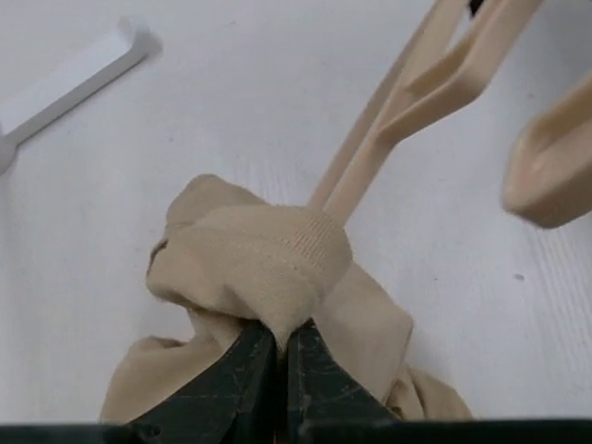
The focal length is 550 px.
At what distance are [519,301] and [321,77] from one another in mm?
247

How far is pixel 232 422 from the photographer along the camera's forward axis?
7.7 cm

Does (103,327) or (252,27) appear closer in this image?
(103,327)

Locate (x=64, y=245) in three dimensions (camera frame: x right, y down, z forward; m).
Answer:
(-0.198, 0.020, 0.474)

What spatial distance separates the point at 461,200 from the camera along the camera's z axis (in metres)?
0.427

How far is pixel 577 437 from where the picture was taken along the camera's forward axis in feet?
0.106

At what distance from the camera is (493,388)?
1.230 ft

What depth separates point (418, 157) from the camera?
445 millimetres

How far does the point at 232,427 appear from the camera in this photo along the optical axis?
7.4 centimetres

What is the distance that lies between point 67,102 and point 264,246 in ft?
1.403

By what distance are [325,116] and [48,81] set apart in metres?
0.255

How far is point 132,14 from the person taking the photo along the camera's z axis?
0.547 meters

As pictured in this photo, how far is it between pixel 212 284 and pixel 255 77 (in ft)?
1.247

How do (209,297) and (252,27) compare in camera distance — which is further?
(252,27)

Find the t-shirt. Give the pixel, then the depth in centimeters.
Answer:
[257,258], 14.6 centimeters

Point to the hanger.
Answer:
[430,79]

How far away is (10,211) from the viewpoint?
495 mm

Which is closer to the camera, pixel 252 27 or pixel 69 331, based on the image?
pixel 69 331

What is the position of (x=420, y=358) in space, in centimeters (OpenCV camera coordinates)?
(8.9, 9.8, 39.0)
